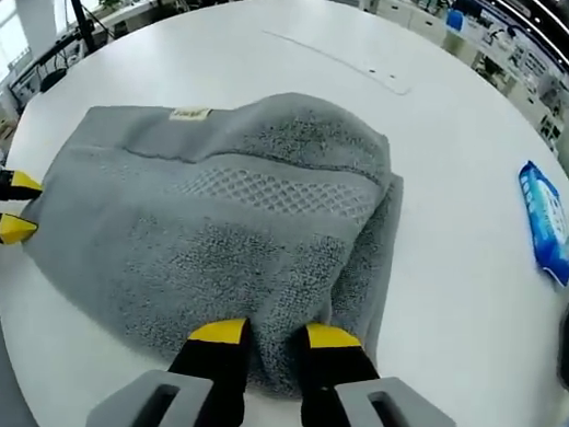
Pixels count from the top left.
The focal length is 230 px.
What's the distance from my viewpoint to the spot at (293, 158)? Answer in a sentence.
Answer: In this image, the depth of the spot at (293, 158) is roughly 12.3 centimeters.
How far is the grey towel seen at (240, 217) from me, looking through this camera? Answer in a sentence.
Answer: From where the picture was taken, the grey towel seen at (240, 217) is about 11.2 centimeters away.
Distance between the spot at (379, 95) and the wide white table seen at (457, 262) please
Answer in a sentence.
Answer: The segment joining the spot at (379, 95) and the wide white table seen at (457, 262) has a length of 20.8 centimeters.
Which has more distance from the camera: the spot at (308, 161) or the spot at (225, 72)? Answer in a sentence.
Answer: Between the spot at (308, 161) and the spot at (225, 72), the one that lies farther from the camera is the spot at (225, 72).
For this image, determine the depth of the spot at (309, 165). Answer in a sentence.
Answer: From the viewpoint of this photo, the spot at (309, 165) is 12.5 centimeters away.
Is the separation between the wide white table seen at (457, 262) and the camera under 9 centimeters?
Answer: No.
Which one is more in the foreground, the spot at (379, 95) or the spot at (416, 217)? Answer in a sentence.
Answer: Of the spot at (379, 95) and the spot at (416, 217), the one in front from the camera's view is the spot at (416, 217).
